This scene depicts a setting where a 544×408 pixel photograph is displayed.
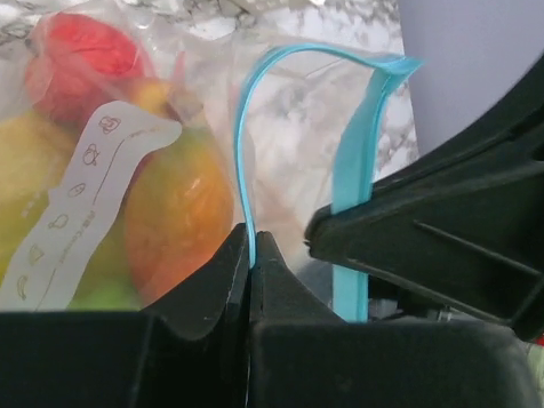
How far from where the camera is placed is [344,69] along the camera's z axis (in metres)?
0.622

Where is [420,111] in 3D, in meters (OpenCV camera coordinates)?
(0.273, -0.171, 0.818)

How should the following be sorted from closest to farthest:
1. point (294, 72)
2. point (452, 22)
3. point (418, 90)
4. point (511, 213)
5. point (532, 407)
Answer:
point (532, 407), point (511, 213), point (294, 72), point (452, 22), point (418, 90)

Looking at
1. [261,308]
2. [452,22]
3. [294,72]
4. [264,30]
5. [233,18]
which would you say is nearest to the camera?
[261,308]

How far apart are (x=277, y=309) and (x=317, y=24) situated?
55.2 centimetres

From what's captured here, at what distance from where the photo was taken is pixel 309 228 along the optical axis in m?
0.162

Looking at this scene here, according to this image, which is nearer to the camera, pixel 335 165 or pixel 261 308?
pixel 261 308

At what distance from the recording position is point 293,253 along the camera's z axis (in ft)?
1.789

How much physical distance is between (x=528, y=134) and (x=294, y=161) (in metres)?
0.399

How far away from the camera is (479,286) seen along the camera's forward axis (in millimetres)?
172

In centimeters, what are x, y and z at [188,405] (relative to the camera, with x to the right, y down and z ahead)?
(-1.0, 2.4, 5.5)

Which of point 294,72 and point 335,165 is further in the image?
point 294,72

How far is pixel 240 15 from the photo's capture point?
46.3 centimetres

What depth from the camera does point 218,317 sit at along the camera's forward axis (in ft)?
0.248

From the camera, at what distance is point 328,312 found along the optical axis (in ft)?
0.267

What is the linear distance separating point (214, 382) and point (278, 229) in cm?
46.4

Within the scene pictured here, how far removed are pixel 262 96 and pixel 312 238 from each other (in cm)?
36.0

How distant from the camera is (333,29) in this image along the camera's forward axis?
0.598 m

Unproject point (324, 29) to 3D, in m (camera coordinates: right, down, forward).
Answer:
(0.069, -0.231, 0.581)

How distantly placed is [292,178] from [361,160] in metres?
0.388

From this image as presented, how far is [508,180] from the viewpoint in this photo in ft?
0.470

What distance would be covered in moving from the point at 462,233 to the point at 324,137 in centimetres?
44.0

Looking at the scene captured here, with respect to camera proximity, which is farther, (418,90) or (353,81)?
(418,90)
